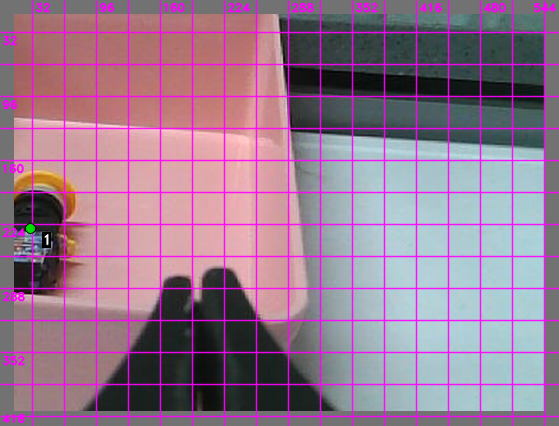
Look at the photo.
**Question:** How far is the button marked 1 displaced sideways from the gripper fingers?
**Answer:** left by 9.3 centimeters

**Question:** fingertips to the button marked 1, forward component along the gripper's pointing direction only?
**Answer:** approx. 23.6 centimeters

